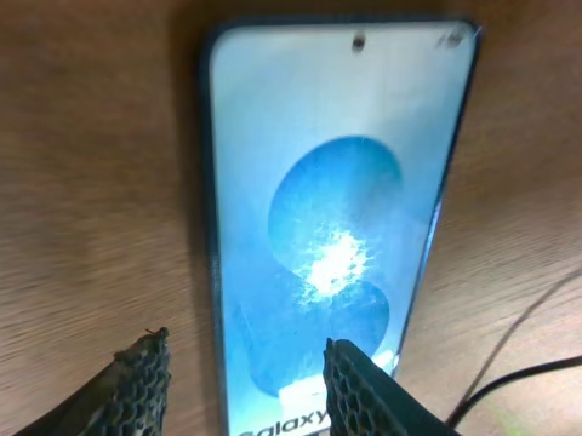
Input: distance camera the spot at (160, 321)
Use a full sentence.
Output: The z-distance from the camera to the spot at (160, 321) is 117 millimeters.
Input: distance camera the spot at (525, 124)
Use a full sentence.
Output: The z-distance from the camera to the spot at (525, 124) is 148 millimeters.
Input: distance camera the spot at (189, 78)
Use a full sentence.
Output: The z-distance from the camera to the spot at (189, 78) is 89 millimeters.
Input: distance camera the spot at (566, 93)
Use a full sentence.
Output: The z-distance from the camera to the spot at (566, 93) is 151 millimeters.
Input: distance camera the spot at (89, 80)
Use a full sentence.
Output: The z-distance from the camera to the spot at (89, 80) is 80 millimeters.
Input: distance camera the spot at (378, 178)
Use a full sentence.
Output: The z-distance from the camera to the spot at (378, 178) is 114 millimeters.
Input: How much distance separates the camera from the spot at (367, 135)? Use a full sentence.
Output: From the viewpoint of this photo, the spot at (367, 135) is 106 millimeters away.
